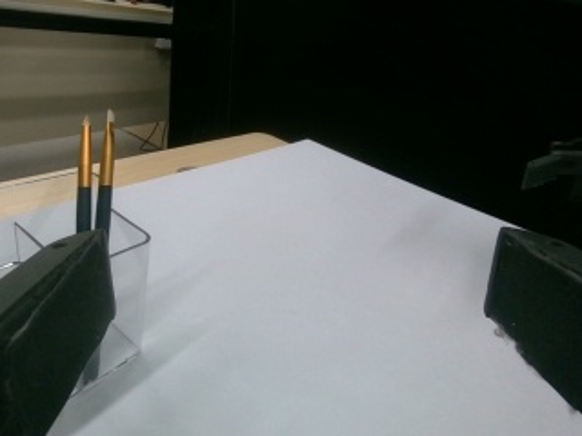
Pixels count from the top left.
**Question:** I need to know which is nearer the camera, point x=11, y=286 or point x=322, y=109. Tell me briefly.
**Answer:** Comparing point x=11, y=286 with point x=322, y=109, the nearer to the camera is point x=11, y=286.

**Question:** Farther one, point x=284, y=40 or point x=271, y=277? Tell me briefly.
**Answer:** From the camera's viewpoint, the farther of point x=284, y=40 and point x=271, y=277 is point x=284, y=40.

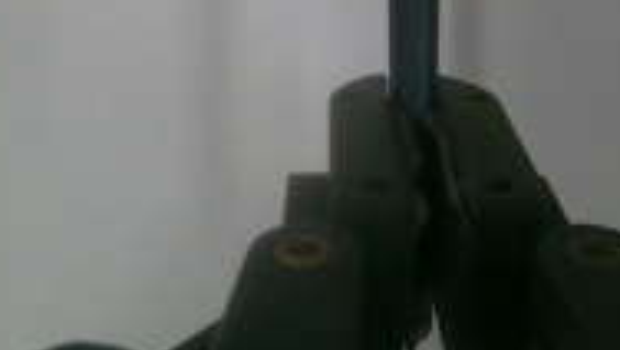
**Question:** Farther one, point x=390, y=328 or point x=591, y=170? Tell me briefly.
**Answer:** From the camera's viewpoint, the farther of point x=390, y=328 and point x=591, y=170 is point x=591, y=170.

